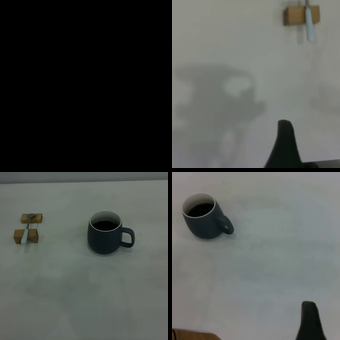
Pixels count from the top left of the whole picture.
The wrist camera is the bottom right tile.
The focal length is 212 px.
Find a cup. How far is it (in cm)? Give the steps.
Position in the image: (205, 224)
Edge pixels: (189, 229), (220, 208)
Span in the image = sqrt((220 - 189)**2 + (229 - 208)**2) = 37 px
Real span ~ 9.3 cm
Depth = focal length * real span / span in the image = 212 * 9.3 / 37 = 53.3 cm
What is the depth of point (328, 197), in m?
0.632
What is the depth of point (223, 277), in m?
0.509
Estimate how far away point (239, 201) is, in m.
0.626
